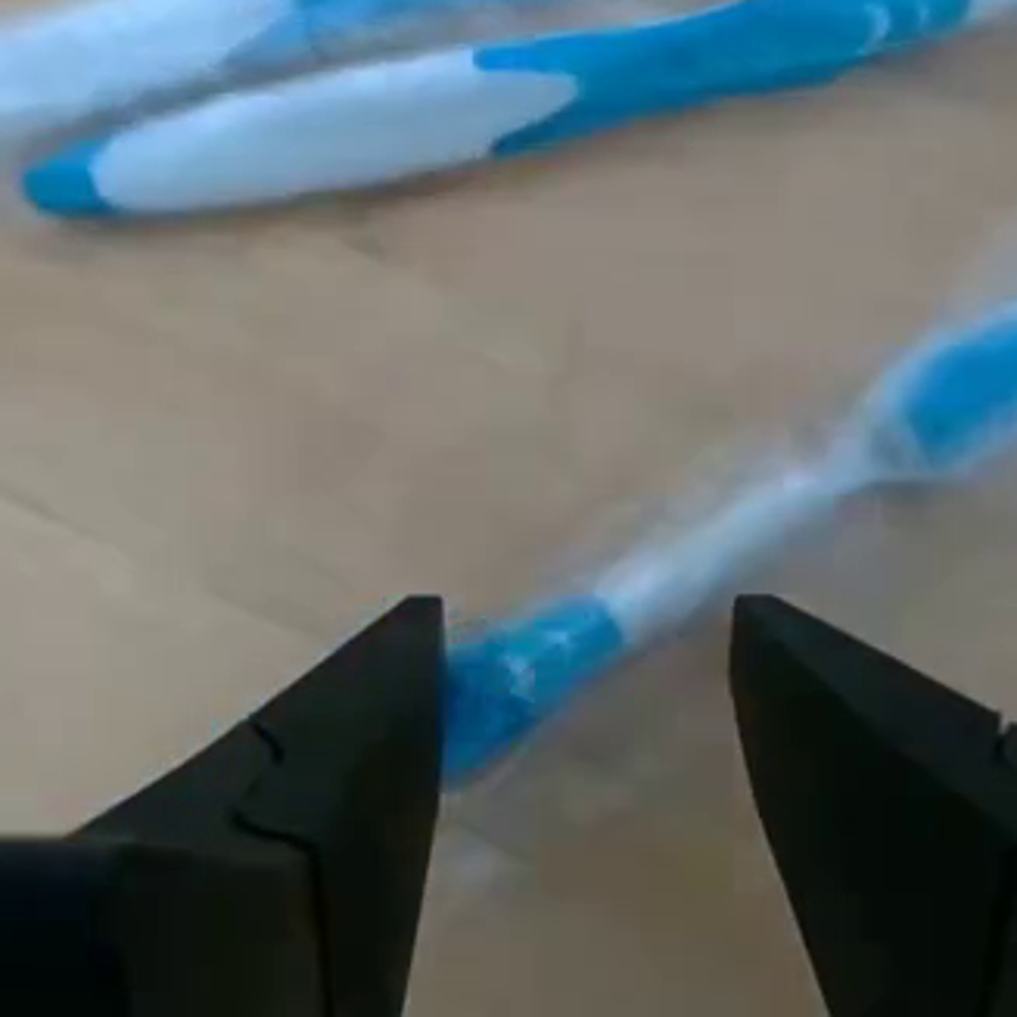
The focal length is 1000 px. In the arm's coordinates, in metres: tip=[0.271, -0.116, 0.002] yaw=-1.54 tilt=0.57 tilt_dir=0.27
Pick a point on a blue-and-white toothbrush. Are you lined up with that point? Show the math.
Blue-and-white toothbrush: pixel (135, 41)
Spot straight below the gripper: (589, 630)
Offset right in the picture ≈ -0.058 m
Offset up in the picture ≈ 0.075 m
Picture right, in the arm's axes = (cos(yaw), sin(yaw)) = (cos(-1.54), sin(-1.54)) = (0.031, -1.000)
Picture up, in the arm's axes = (-sin(yaw), cos(yaw)) = (1.000, 0.031)
Move = offset right · picture right + offset up · picture up = -0.058 · (0.031, -1.000) + 0.075 · (1.000, 0.031) = (0.073, 0.060) m
New position = tip + move = (0.271, -0.116) + (0.073, 0.060) = (0.344, -0.056) m
Length of the move = √(0.073² + 0.060²) = 0.094 m
Lined up (within 0.02 m)? 0.094 ≥ 0.02, so no
